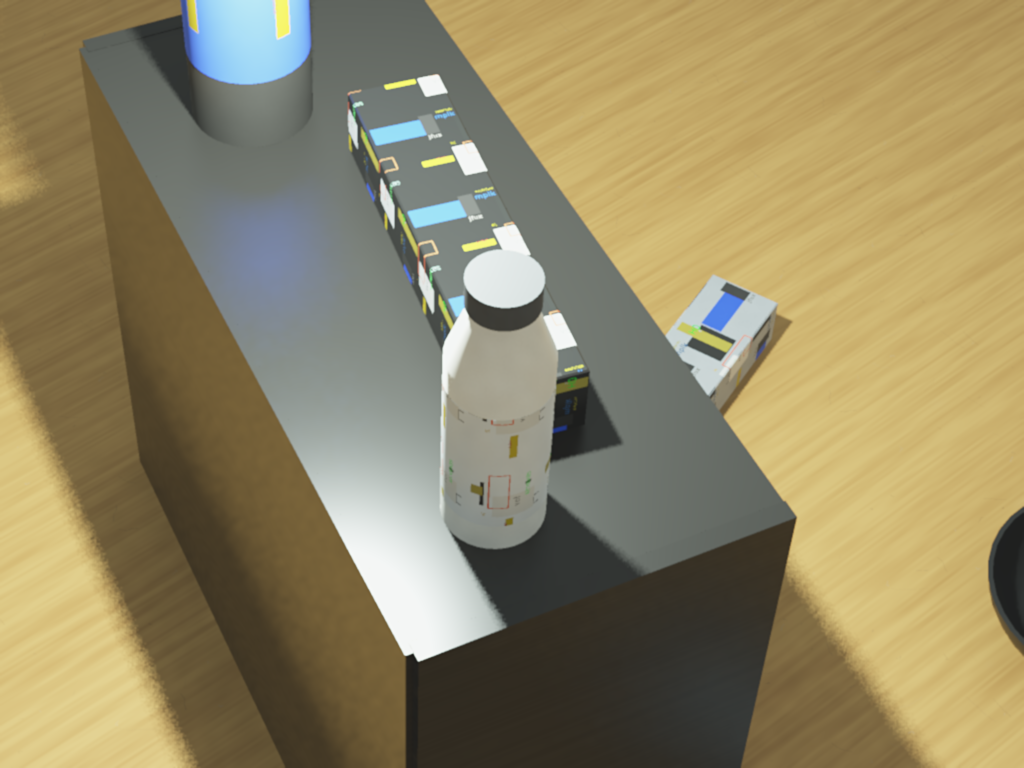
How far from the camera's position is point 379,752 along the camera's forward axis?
3.065 feet

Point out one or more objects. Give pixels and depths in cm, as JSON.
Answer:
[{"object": "bottle", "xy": [498, 404], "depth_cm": 80.2}]

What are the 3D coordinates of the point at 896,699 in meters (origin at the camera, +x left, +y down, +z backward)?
(-0.223, 0.183, -1.220)

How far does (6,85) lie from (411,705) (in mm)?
837

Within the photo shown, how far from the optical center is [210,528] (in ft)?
3.794

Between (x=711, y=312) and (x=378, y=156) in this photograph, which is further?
(x=711, y=312)

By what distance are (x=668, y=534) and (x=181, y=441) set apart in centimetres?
37.2

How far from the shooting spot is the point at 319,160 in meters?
1.022

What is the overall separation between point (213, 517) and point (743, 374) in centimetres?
40.3

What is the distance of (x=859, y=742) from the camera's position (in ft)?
3.937

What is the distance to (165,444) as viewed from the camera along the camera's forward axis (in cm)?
120.7

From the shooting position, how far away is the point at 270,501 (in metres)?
0.983

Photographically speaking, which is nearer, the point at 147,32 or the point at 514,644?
the point at 514,644

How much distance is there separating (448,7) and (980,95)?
410mm

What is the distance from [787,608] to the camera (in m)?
1.260

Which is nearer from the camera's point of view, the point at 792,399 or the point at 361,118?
the point at 361,118

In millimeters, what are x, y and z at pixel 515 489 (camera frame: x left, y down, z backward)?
(-1, 42, -843)

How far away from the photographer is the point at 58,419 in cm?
133.7
